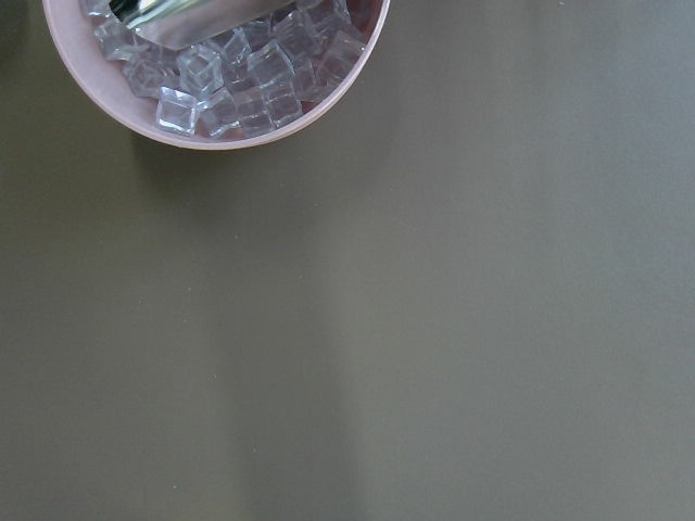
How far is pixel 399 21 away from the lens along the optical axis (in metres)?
0.358

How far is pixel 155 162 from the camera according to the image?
0.378 m

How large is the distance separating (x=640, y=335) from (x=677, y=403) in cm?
5.6

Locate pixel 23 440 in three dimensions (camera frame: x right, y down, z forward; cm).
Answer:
(-26.1, 14.5, 40.0)

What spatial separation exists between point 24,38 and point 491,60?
13.80 inches

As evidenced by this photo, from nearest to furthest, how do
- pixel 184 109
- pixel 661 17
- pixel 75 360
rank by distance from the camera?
pixel 184 109
pixel 661 17
pixel 75 360

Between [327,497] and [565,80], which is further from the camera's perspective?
[327,497]

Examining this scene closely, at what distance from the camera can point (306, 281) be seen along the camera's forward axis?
1.228 ft

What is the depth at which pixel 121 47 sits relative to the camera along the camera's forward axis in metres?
0.313

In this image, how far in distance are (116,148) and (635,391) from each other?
42.2 centimetres

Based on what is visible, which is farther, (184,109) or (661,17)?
(661,17)

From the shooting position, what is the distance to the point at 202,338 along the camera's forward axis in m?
0.383

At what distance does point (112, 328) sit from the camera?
0.389 meters

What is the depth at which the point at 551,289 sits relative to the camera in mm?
360

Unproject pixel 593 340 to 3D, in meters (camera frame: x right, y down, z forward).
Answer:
(0.175, 0.058, 0.360)

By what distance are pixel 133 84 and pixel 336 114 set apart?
0.136 metres

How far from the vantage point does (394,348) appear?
37.2 cm

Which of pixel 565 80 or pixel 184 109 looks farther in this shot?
pixel 565 80

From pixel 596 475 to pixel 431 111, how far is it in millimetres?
291

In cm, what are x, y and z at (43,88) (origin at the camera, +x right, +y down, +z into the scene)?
(-23.3, -13.0, 38.2)

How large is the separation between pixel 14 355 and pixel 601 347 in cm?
44.7

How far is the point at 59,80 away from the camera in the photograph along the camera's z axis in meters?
0.381

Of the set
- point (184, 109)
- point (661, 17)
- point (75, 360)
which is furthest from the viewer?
point (75, 360)
